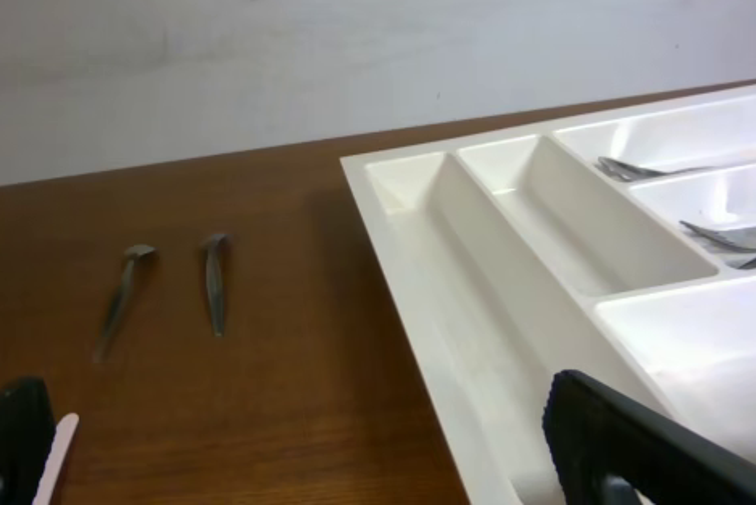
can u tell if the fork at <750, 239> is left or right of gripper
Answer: right
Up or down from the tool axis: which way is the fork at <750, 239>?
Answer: down
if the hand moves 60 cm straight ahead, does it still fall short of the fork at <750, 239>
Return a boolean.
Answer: false
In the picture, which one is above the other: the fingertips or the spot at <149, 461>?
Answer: the fingertips
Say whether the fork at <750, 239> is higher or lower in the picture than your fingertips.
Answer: higher
